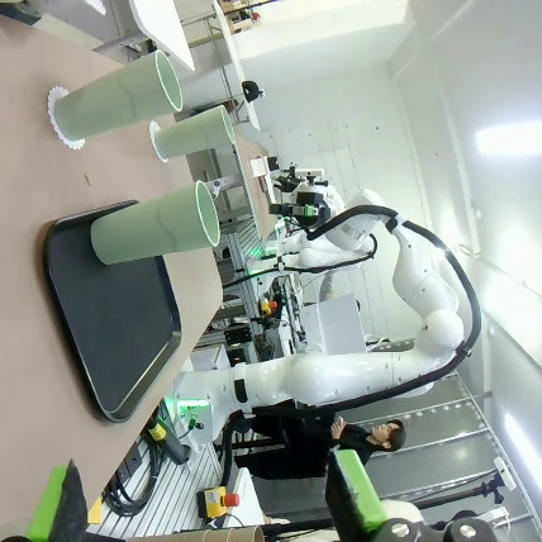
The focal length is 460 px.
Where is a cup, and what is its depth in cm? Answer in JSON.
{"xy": [172, 222], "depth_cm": 55.3}
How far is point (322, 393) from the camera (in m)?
0.98
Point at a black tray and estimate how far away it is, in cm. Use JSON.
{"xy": [118, 313], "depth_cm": 63.3}
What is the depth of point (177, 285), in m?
0.89
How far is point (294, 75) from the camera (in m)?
4.32
